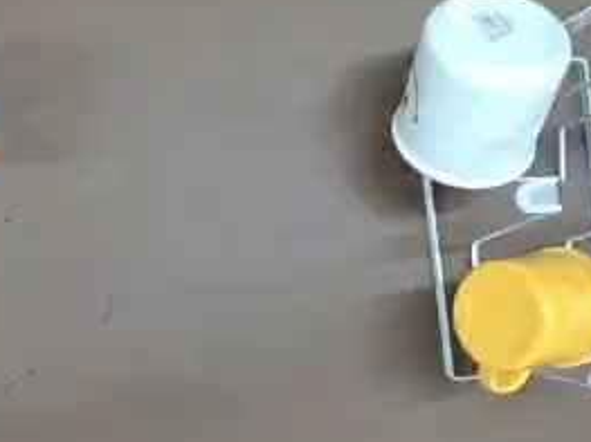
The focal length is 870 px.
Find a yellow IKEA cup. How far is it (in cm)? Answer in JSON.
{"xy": [538, 310], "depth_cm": 48.9}
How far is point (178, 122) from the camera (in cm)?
63.8
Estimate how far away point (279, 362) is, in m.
0.647
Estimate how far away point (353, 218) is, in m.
0.647
